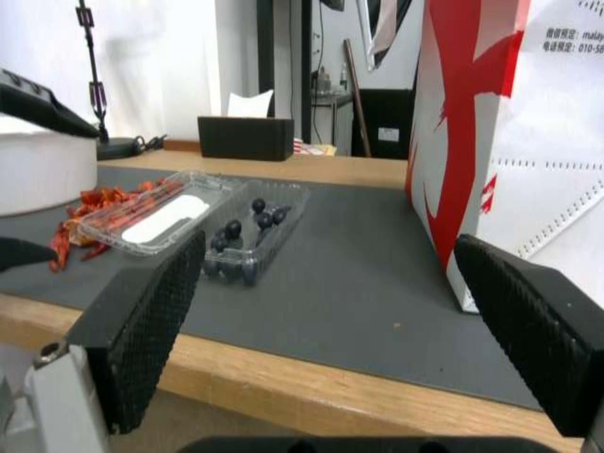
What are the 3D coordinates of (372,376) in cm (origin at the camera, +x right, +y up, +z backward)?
(4.8, -7.3, -20.3)

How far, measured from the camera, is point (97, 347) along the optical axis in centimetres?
6.7

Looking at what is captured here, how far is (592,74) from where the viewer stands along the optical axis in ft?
0.666

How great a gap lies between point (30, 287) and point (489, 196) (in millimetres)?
412

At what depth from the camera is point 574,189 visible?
0.724 ft

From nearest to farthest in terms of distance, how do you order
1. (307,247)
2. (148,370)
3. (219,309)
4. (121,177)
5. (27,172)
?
(148,370), (219,309), (307,247), (27,172), (121,177)

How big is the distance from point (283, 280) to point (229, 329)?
0.073 m

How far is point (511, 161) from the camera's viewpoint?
8.67 inches

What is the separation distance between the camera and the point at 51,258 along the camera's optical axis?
28.1cm

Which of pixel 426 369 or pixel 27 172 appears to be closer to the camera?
pixel 426 369

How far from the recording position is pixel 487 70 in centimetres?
22.4

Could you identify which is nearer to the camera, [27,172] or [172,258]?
[172,258]

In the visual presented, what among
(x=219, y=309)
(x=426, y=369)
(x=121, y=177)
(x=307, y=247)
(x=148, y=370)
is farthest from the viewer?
(x=121, y=177)

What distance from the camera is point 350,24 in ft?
8.195

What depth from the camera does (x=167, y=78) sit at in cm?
85.2

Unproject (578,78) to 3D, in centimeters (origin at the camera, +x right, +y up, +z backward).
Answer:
(18.9, 7.8, -20.4)

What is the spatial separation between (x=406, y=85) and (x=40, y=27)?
2.334m

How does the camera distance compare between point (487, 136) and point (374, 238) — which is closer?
point (487, 136)

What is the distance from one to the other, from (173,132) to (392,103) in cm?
209.4

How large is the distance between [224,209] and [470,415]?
34.1 cm

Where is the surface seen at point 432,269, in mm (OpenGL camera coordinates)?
(138, -31, -320)

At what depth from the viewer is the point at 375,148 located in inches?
105.24

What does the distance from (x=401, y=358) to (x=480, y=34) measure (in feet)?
0.645
